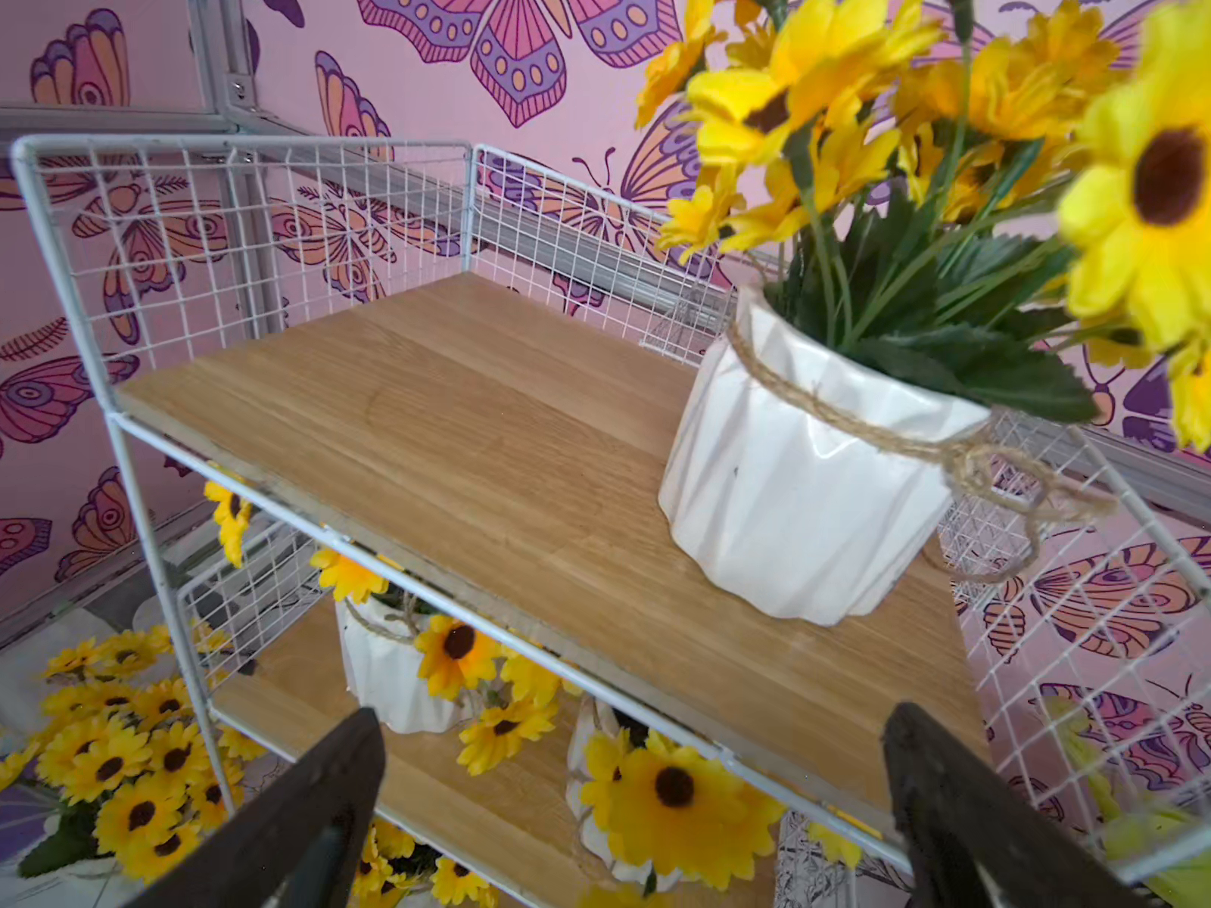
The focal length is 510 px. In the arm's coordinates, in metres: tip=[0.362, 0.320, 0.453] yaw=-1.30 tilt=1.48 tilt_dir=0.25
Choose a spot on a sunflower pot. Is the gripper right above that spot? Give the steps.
Sunflower pot: at (805, 518)
Going straight down, the gripper lands at: (610, 814)
Error right in the picture ≈ 0.046 m
Error up in the picture ≈ 0.058 m
Picture right, in the arm's axes = (cos(yaw), sin(yaw)) = (cos(-1.30), sin(-1.30)) = (0.267, -0.964)
Picture up, in the arm's axes = (-sin(yaw), cos(yaw)) = (0.964, 0.267)
Move = error right × picture right + error up × picture up = 0.046 × (0.267, -0.964) + 0.058 × (0.964, 0.267) = (0.068, -0.029) m
Target = tip + move = (0.362, 0.320) + (0.068, -0.029) = (0.430, 0.291) m
Length of the move = √(0.068² + (-0.029)²) = 0.074 m
Lined up (within 0.02 m)? 0.074 ≥ 0.02, so no
